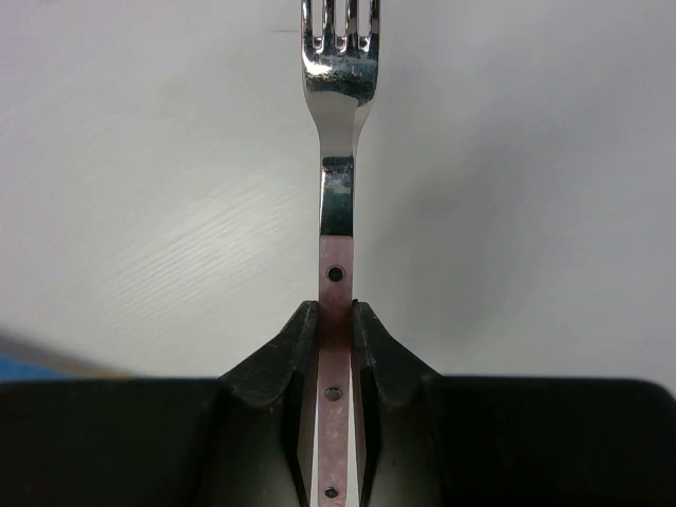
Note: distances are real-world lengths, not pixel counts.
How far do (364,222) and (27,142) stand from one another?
0.588 ft

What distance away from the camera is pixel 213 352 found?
22.7 centimetres

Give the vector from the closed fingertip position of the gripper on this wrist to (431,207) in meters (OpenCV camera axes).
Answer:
(0.049, -0.043, 0.061)

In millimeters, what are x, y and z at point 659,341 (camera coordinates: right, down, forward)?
(172, 47, 217)

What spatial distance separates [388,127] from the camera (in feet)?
0.671

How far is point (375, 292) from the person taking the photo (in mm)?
218

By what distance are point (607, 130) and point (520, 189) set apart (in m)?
0.050

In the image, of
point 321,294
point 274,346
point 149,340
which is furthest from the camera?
point 149,340

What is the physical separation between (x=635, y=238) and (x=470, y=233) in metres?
0.083

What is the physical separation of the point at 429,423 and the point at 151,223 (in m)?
0.211

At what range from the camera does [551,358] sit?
8.69 inches

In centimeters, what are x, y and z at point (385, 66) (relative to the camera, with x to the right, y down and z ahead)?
(2.4, -9.0, 20.0)

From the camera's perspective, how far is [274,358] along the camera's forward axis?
0.298 feet

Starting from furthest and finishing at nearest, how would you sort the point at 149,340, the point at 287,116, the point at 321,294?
the point at 149,340 > the point at 287,116 > the point at 321,294

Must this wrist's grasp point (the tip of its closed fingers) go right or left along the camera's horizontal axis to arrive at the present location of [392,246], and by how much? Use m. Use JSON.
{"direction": "right", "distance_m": 0.030}

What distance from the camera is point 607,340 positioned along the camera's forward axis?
0.218 meters

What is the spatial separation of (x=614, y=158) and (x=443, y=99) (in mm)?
89

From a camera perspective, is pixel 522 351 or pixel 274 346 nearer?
pixel 274 346

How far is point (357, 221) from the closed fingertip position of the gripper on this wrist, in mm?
74

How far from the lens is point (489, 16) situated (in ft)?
0.640

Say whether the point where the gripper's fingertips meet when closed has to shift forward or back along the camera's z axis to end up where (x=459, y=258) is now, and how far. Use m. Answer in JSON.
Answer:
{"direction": "forward", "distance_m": 0.065}

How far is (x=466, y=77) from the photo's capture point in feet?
0.654

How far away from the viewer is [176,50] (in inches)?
7.93

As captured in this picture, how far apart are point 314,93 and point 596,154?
15.5cm

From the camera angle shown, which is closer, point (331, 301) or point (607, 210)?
point (331, 301)

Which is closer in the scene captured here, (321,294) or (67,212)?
(321,294)

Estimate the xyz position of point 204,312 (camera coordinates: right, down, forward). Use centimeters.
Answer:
(-7.0, 3.2, 22.3)
